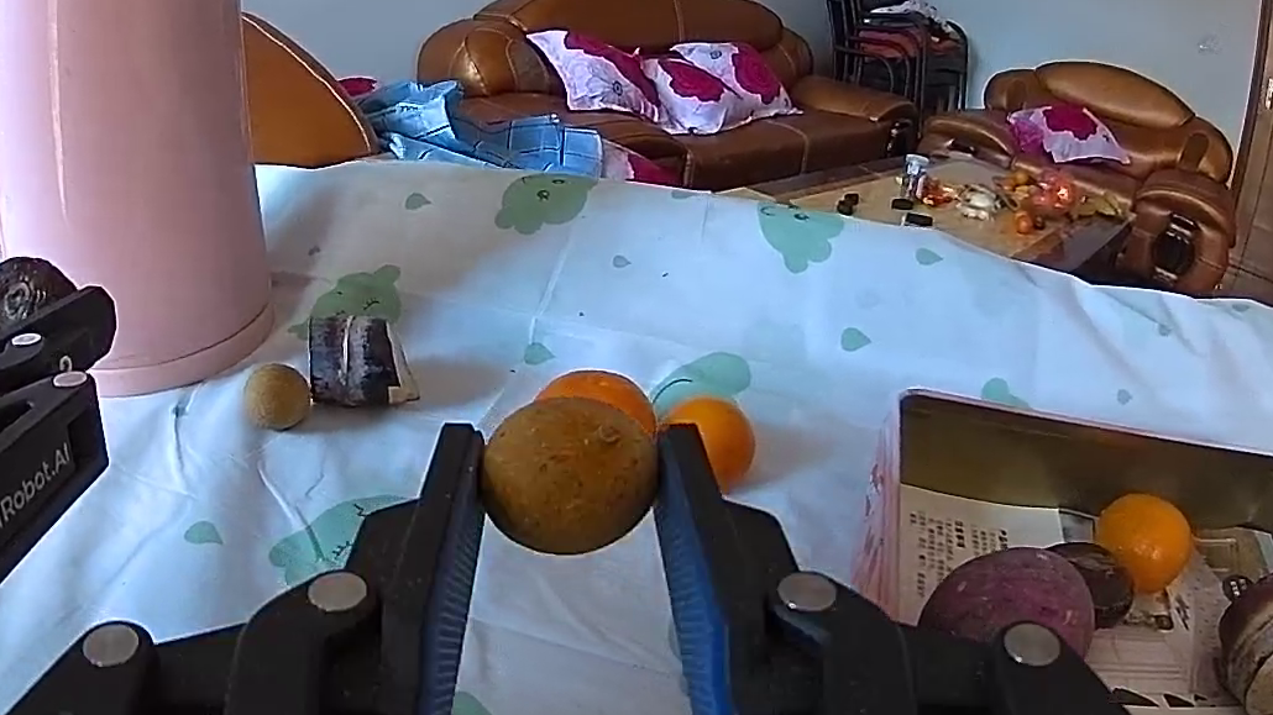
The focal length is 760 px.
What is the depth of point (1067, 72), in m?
3.173
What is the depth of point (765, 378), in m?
0.332
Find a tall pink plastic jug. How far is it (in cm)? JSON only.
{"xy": [110, 37], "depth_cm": 25.9}
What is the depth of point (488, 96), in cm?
251.4
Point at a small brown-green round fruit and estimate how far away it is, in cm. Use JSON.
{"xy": [570, 472], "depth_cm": 10.6}
